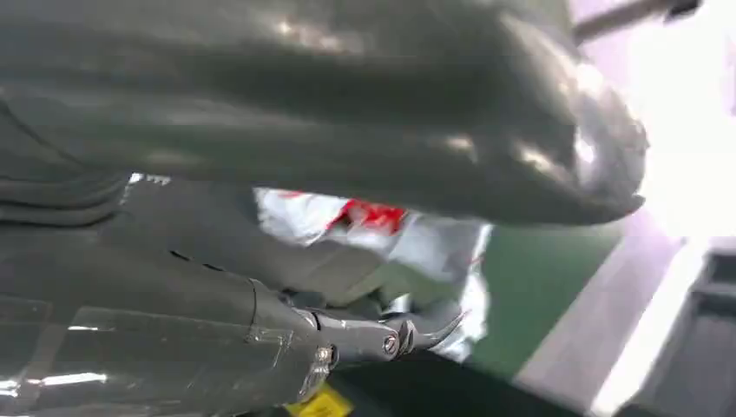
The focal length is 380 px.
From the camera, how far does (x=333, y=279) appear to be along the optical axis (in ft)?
1.34

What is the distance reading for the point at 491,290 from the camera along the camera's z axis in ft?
1.88

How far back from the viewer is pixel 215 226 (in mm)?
334
